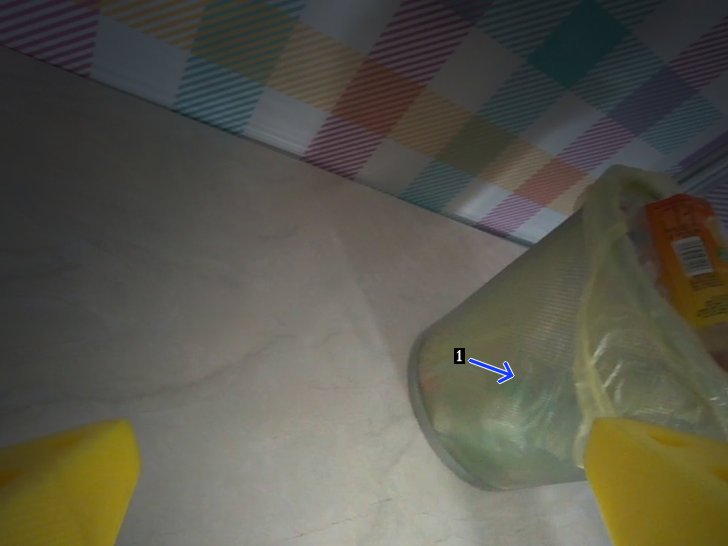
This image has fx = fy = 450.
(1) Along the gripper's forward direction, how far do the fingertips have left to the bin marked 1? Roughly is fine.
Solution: 251 mm.
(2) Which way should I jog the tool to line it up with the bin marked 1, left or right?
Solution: Right.
